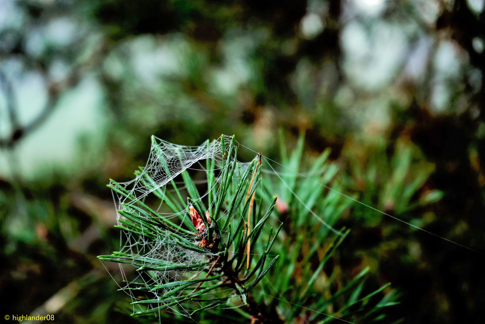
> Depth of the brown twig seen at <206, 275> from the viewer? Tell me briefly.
About 0.108m from the camera.
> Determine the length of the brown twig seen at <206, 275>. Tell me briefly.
Roughly 0.017m.
